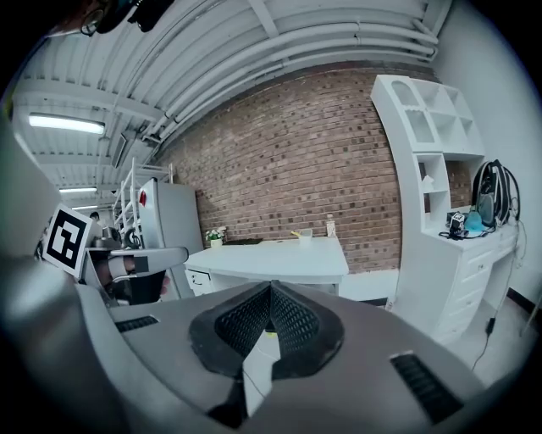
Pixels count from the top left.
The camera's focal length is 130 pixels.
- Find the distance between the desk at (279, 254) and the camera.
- Around 31.0 in.
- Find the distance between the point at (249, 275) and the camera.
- Around 23.5 in.
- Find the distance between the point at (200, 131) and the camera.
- Around 56.4 in.
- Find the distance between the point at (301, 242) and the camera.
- Around 35.3 in.
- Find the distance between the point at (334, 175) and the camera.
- Around 37.4 in.
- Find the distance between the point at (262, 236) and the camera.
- Around 48.8 in.
